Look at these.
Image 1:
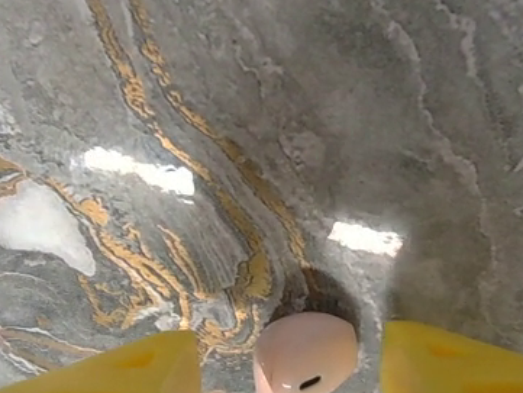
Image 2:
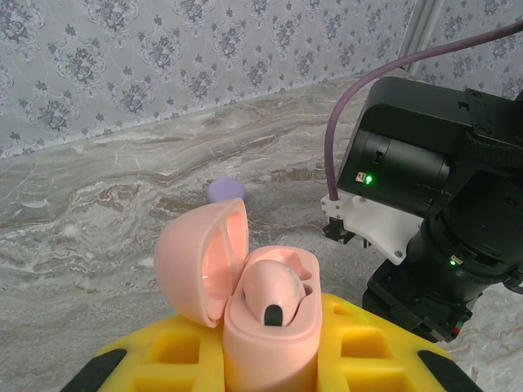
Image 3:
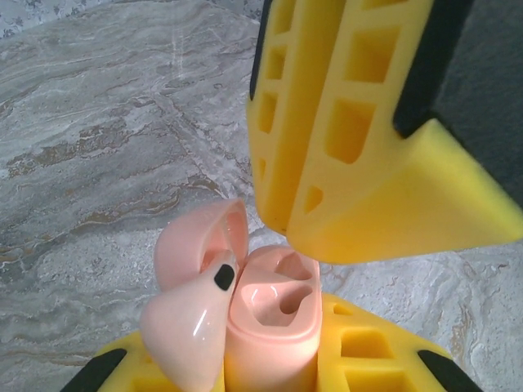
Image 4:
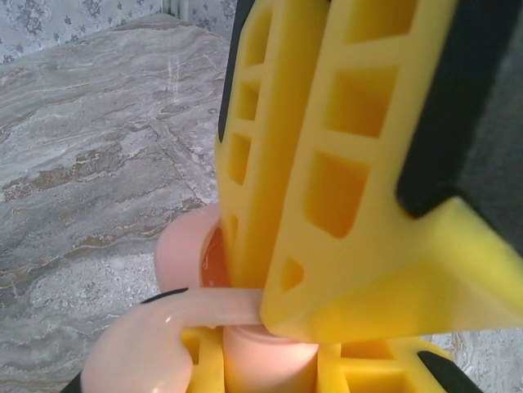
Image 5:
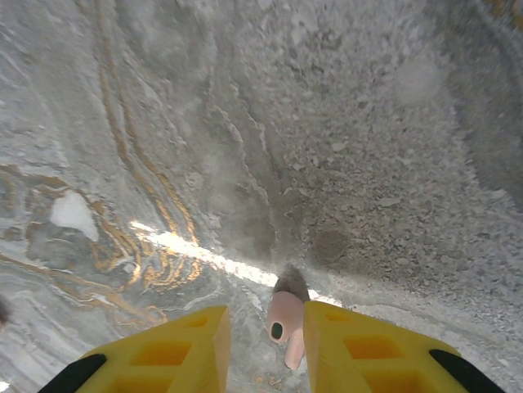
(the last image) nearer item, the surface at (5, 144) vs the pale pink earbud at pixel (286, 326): pale pink earbud at pixel (286, 326)
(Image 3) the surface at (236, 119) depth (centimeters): 40.1
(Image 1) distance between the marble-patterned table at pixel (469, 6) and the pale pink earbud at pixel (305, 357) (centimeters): 5.9
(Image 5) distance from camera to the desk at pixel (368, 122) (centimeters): 9.2
